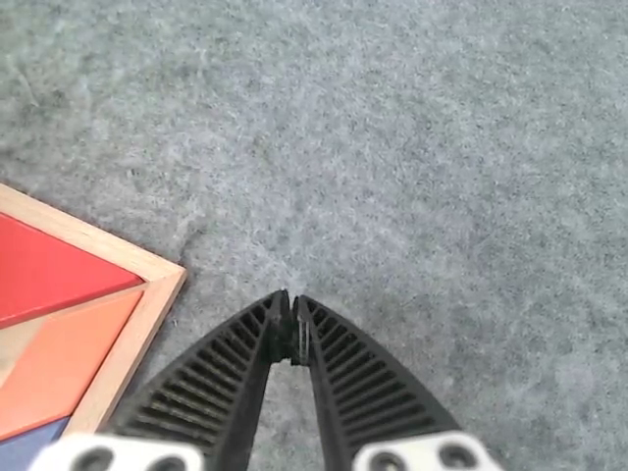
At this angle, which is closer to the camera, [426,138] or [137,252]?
[137,252]

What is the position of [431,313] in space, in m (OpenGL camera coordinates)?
(0.047, -0.034, -0.195)

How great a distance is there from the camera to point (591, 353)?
202 mm

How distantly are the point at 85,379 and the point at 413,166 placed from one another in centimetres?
16.7

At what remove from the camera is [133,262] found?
0.577 ft

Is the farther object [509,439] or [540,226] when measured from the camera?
[540,226]

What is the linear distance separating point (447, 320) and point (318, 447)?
7.6 centimetres

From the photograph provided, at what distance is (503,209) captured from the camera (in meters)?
0.221

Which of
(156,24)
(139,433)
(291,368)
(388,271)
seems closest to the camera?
(139,433)

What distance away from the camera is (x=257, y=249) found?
0.626 feet

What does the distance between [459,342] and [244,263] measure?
3.91 inches

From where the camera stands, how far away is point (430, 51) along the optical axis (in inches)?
9.66

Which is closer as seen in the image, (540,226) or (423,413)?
(423,413)

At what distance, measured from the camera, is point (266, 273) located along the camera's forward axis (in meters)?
0.188

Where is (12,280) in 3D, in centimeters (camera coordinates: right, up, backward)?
(-11.6, -1.7, -16.5)

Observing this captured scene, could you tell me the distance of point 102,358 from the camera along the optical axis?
0.163 meters

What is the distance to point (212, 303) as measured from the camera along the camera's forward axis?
18.0 cm

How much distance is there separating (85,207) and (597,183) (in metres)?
0.250

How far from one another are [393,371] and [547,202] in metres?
0.169

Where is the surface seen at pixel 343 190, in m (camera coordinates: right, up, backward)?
(0.009, 0.021, -0.208)

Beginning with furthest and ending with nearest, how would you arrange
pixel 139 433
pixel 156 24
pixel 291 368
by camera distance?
pixel 156 24 > pixel 291 368 > pixel 139 433

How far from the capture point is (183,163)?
198mm

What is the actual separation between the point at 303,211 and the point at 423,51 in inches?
4.69
